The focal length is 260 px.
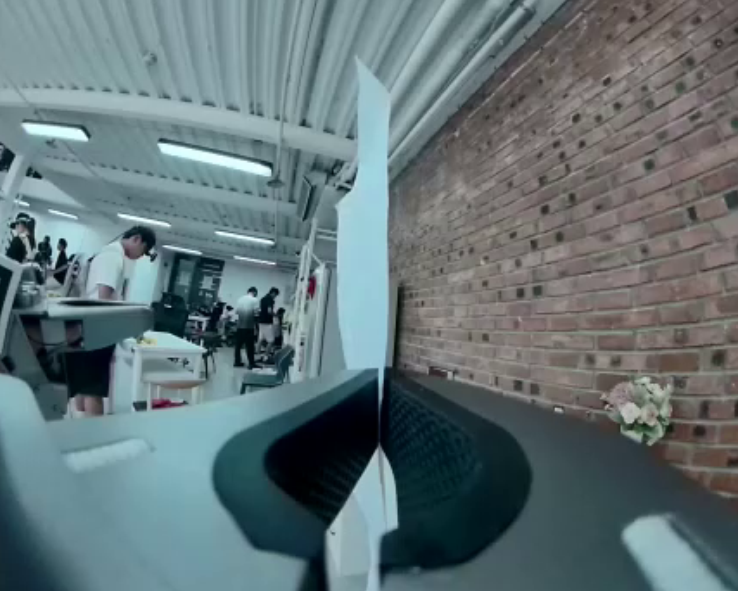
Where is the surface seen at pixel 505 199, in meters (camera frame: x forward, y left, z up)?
(0.973, -0.588, 0.394)

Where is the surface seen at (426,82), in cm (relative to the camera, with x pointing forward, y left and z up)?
(119.7, -33.7, 125.9)

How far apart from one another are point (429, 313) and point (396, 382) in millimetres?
1443

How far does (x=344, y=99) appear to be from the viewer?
1.739 meters

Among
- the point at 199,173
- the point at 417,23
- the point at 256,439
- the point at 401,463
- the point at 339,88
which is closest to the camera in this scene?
the point at 256,439

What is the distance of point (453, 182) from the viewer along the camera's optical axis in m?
1.350

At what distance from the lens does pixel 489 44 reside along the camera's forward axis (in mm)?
791

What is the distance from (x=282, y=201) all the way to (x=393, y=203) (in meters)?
2.285

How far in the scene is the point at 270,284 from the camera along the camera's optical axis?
15.006 ft

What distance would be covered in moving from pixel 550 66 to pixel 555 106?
21.4 centimetres

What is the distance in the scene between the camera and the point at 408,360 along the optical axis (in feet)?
5.540

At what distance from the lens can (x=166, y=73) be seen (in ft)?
4.538

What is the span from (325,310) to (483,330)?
3.058ft

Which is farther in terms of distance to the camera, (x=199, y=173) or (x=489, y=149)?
(x=199, y=173)

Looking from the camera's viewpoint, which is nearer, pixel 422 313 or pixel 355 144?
pixel 422 313

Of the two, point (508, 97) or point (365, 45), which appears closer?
point (508, 97)

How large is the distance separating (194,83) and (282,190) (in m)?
1.936

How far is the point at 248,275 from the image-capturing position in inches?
175.75

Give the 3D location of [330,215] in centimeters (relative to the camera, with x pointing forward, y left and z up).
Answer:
(339.1, 52.7, 107.9)

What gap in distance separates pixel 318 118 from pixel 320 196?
3.518ft

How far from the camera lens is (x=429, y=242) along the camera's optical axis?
5.151ft

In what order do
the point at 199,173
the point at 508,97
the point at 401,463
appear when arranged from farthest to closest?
the point at 199,173
the point at 508,97
the point at 401,463

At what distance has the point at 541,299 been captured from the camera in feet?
2.646
